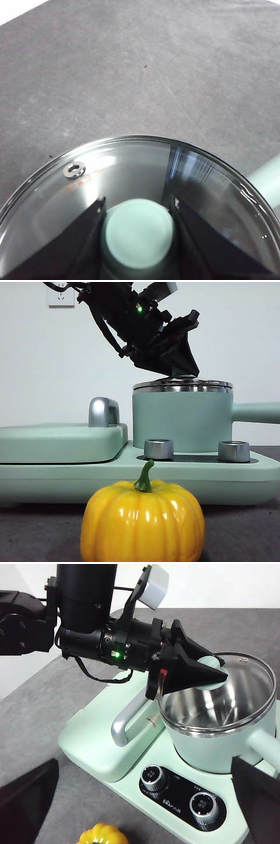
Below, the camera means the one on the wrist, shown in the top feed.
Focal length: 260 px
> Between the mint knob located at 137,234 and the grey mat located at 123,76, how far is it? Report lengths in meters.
0.365
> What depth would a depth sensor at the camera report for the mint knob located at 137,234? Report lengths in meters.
0.099
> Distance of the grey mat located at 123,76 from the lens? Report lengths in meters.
0.436
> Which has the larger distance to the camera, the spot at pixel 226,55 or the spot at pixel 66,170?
spot at pixel 226,55
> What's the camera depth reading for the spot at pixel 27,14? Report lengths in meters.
0.531
